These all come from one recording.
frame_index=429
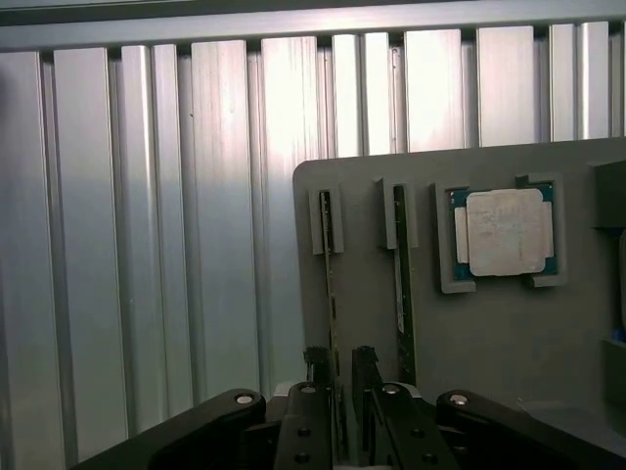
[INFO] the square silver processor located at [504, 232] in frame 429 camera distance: 192 millimetres.
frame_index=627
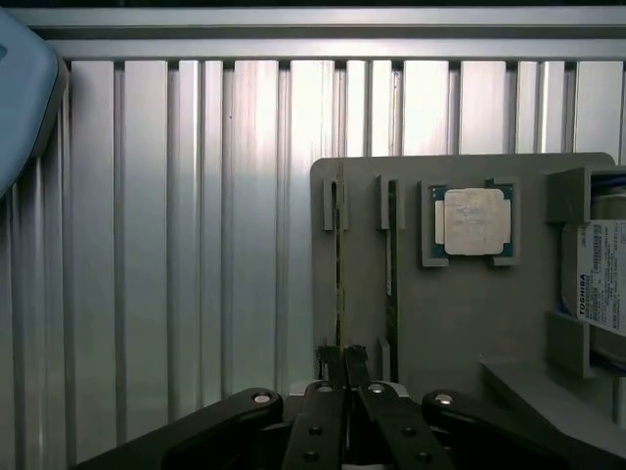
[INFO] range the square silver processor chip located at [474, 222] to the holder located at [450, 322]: 71 millimetres.
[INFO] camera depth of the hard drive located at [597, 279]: 220 millimetres.
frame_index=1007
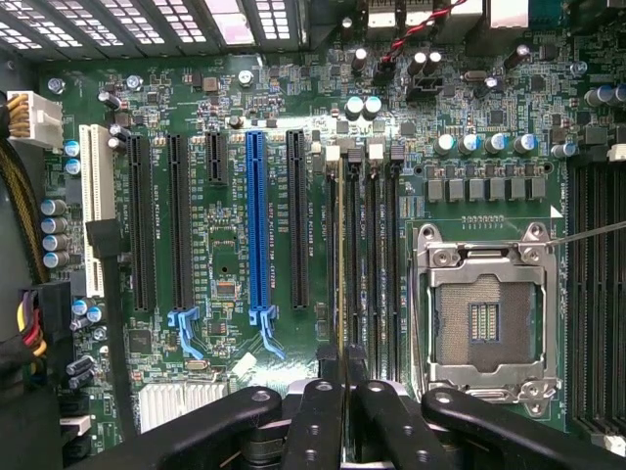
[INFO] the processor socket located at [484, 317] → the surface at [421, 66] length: 131 millimetres.
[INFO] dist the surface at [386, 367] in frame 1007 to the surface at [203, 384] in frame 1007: 97 millimetres.
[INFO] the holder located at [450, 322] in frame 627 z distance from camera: 265 millimetres.
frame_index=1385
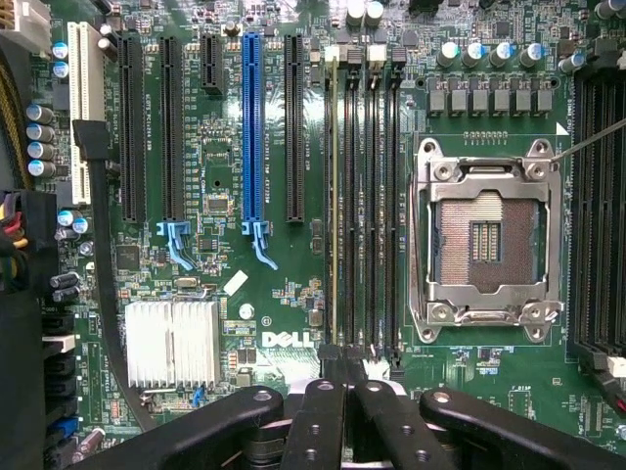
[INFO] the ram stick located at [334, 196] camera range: 175 millimetres.
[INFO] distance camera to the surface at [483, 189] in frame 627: 248 millimetres.
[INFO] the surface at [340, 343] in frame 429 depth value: 210 millimetres.
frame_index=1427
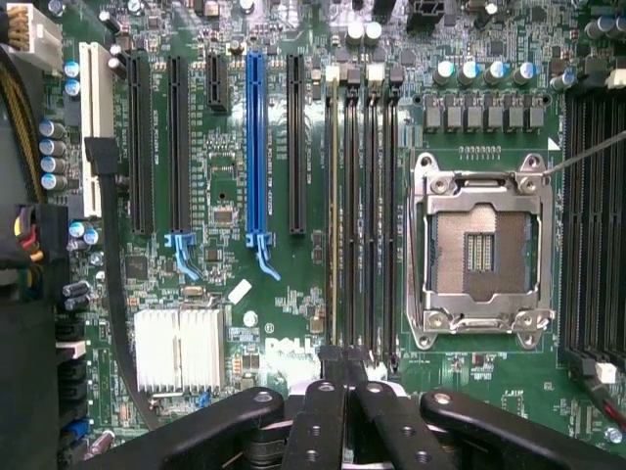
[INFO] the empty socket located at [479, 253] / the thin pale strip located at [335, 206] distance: 79 millimetres.
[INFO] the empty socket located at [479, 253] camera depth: 200 millimetres.
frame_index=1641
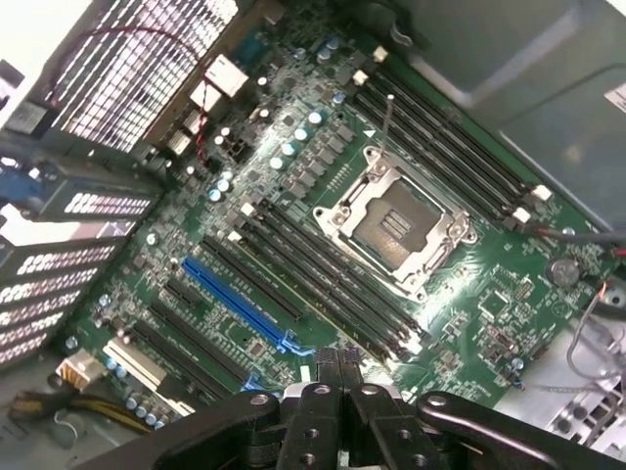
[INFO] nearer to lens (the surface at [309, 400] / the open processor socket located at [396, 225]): The surface at [309, 400].
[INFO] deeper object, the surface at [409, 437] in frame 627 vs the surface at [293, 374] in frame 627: The surface at [293, 374] in frame 627.
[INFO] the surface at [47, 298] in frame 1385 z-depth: 197 millimetres.
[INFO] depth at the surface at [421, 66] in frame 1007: 189 millimetres.
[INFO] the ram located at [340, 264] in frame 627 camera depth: 265 millimetres.
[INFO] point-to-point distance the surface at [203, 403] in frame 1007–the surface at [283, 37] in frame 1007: 187 millimetres.
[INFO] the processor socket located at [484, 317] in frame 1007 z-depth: 199 millimetres.
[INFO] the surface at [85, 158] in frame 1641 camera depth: 204 millimetres.
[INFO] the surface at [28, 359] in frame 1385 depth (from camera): 170 millimetres.
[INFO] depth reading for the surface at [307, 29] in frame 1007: 185 millimetres.
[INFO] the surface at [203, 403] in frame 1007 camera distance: 199 millimetres.
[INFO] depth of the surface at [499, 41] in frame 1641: 195 millimetres.
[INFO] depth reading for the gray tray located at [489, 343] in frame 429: 208 millimetres.
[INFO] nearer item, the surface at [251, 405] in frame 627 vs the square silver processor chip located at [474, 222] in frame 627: The surface at [251, 405] in frame 627.
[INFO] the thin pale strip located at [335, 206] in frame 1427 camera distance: 201 millimetres.
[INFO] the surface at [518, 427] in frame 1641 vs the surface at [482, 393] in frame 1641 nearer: The surface at [518, 427] in frame 1641.
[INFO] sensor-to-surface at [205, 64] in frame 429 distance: 216 millimetres.
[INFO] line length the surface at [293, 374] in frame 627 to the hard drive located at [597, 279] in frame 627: 201 millimetres.
